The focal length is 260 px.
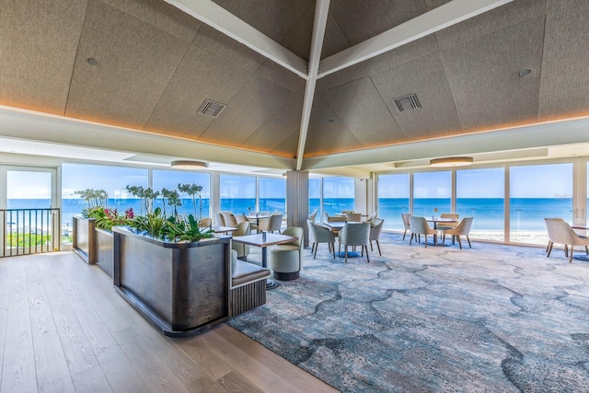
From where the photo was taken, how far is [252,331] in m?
2.82

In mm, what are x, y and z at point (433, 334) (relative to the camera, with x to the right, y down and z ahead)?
(1473, 1459, 2775)

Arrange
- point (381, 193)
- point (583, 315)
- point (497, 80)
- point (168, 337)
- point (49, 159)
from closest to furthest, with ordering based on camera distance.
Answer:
point (168, 337), point (583, 315), point (497, 80), point (49, 159), point (381, 193)

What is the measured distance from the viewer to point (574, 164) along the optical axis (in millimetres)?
7090

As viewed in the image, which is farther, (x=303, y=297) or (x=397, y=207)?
(x=397, y=207)

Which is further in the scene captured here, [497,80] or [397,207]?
[397,207]

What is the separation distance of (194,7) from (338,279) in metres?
4.42

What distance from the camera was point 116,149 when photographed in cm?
478

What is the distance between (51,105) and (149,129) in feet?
4.60

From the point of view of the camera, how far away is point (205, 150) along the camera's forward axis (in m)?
6.08

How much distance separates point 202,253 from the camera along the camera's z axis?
2855mm

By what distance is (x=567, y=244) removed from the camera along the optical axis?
5812 millimetres

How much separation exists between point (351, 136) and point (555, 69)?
3580 mm

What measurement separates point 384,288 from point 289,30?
4297 mm

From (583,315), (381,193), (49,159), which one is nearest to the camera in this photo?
(583,315)

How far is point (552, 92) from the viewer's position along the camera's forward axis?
13.0 ft

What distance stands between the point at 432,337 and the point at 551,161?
7.95 m

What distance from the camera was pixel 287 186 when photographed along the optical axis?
7898 millimetres

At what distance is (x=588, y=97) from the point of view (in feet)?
12.7

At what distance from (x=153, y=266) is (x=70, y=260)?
4354mm

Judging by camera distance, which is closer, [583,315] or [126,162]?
[583,315]

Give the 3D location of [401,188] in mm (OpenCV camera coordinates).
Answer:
(4357, -337, 10672)

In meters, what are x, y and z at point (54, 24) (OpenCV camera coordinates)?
(-2.81, -2.02, 3.08)
